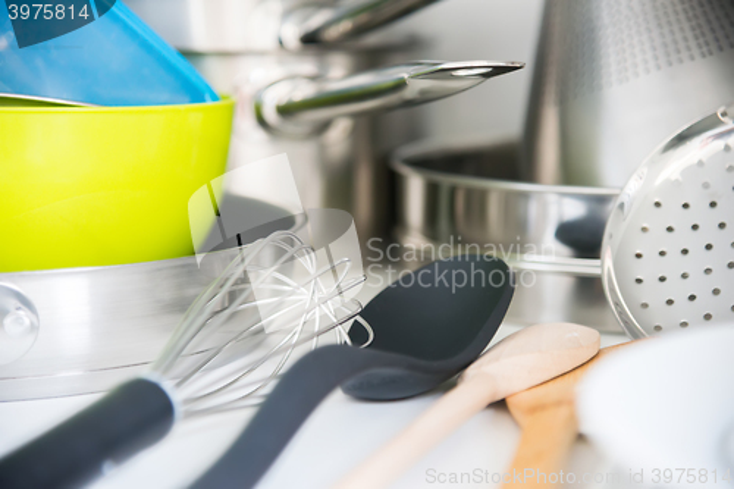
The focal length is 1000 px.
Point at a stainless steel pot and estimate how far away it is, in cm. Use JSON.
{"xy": [508, 226], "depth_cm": 56.5}
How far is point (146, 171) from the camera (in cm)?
47.2
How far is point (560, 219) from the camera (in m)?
0.55
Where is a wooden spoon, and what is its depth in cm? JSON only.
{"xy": [480, 391], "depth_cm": 43.3}
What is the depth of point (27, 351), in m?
0.45
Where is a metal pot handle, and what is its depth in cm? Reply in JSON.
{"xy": [366, 91], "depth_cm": 52.9}
